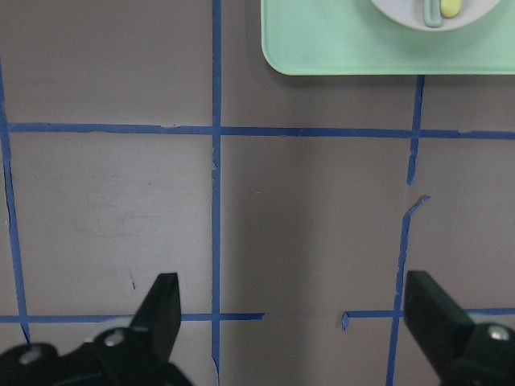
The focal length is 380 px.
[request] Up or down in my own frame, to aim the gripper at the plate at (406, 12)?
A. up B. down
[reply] A.
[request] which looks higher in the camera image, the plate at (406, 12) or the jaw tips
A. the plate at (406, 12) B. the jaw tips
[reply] A.
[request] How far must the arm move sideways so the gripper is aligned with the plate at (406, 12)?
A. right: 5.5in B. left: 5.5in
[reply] A.
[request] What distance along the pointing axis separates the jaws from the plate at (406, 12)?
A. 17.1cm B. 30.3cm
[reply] B.
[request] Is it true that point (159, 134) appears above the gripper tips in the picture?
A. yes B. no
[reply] A.
